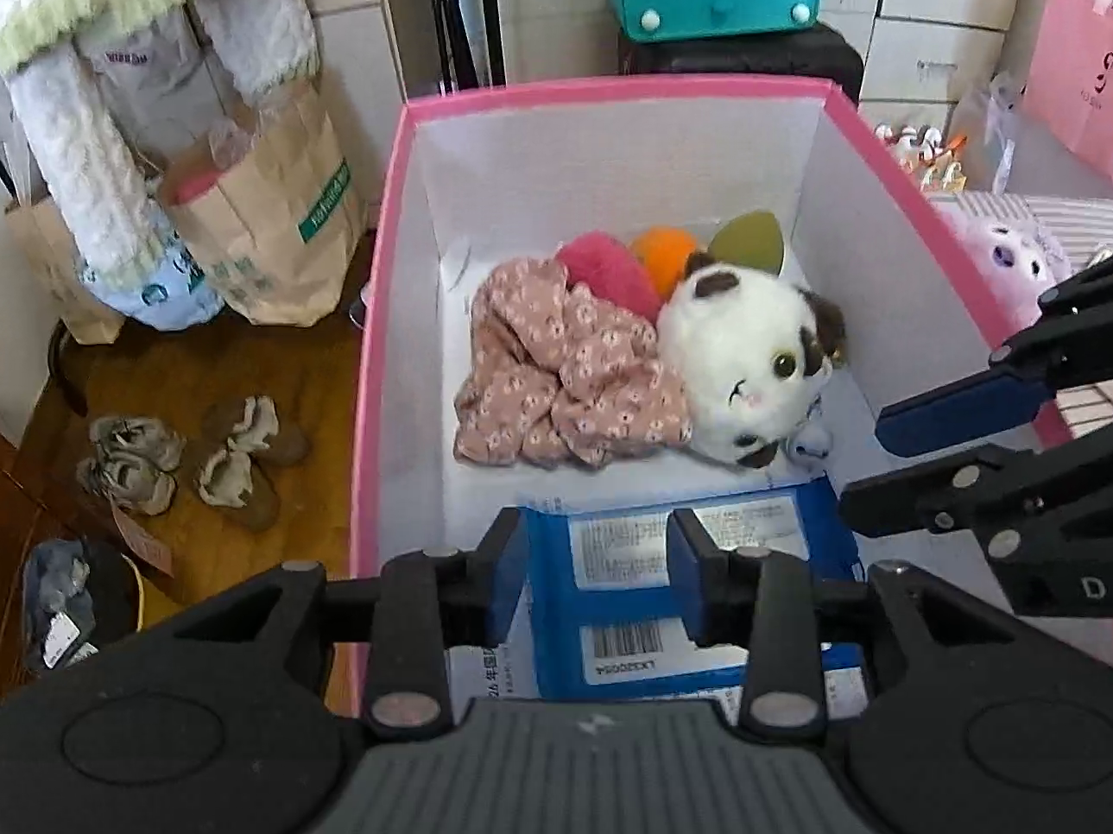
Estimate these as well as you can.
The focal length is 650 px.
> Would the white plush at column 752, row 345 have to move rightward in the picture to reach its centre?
no
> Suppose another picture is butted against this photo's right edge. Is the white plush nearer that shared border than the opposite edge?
yes
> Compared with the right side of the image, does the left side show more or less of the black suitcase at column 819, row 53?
less
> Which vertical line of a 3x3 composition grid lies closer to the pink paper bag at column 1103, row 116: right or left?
right
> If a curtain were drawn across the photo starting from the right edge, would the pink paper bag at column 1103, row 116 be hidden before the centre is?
yes
